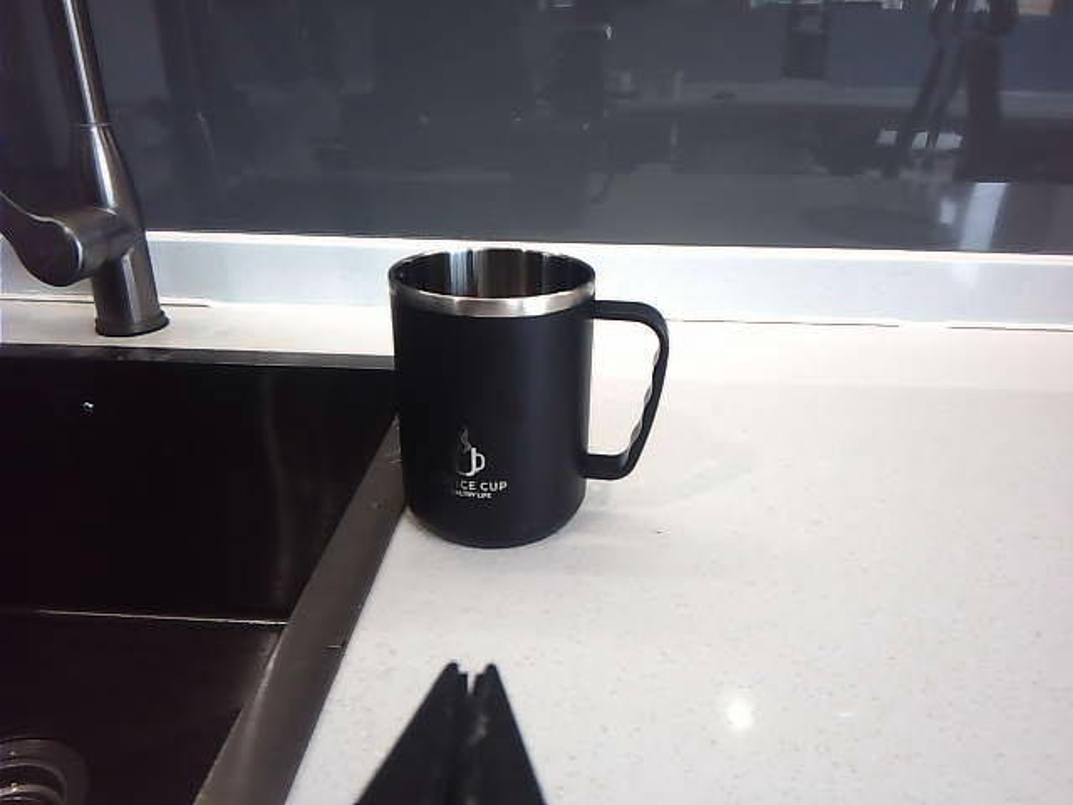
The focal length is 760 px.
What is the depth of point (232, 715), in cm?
24.8
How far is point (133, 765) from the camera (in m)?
0.230
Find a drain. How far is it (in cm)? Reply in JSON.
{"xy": [27, 773], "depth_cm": 22.7}
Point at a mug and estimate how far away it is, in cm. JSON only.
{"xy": [492, 403], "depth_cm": 28.9}
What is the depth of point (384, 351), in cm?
52.9
